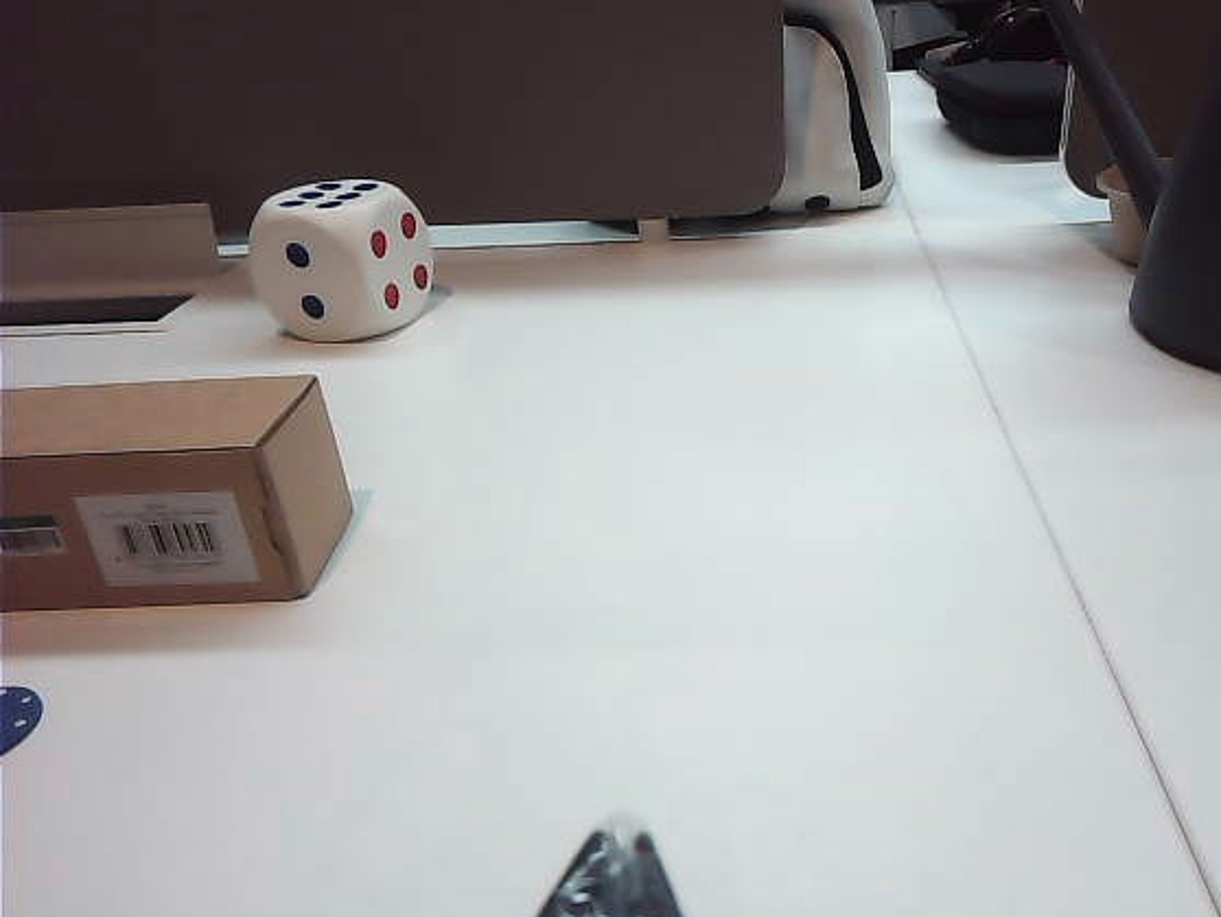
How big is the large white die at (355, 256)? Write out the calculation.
True size ~ 10.8 cm
Endpoints: (251, 274), (430, 244)
Apparent size = sqrt((430 - 251)**2 + (274 - 244)**2) = 181 px
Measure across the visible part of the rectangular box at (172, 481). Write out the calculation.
True size ~ 8.9 cm
Endpoints: (169, 380), (177, 601)
Apparent size = sqrt((177 - 169)**2 + (601 - 380)**2) = 221 px
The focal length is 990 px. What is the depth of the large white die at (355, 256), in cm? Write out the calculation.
Depth = focal length * true size / apparent size = 990 * 10.8 / 181 = 59.1 cm
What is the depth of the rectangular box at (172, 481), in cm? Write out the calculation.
Depth = focal length * true size / apparent size = 990 * 8.9 / 221 = 39.9 cm
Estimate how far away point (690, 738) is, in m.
0.31
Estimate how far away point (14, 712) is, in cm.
33.6
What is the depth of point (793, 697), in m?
0.33
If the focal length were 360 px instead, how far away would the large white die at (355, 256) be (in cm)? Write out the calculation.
Depth = focal length * true size / apparent size = 360 * 10.8 / 181 = 21.5 cm
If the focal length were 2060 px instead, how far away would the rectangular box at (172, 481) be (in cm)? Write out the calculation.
Depth = focal length * true size / apparent size = 2060 * 8.9 / 221 = 83.0 cm
